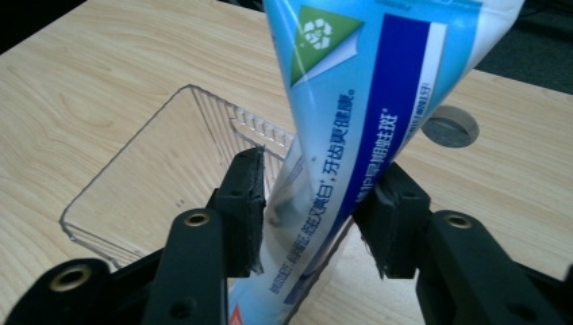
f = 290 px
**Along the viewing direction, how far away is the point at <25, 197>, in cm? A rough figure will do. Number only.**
27

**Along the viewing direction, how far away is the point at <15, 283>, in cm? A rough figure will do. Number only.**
23

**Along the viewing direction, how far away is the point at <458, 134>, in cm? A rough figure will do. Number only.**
26

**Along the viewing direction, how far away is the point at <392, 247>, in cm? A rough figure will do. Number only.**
8

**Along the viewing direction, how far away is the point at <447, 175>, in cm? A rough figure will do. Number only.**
24

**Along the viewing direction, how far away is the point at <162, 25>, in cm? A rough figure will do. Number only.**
40

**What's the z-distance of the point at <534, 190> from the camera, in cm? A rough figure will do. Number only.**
22

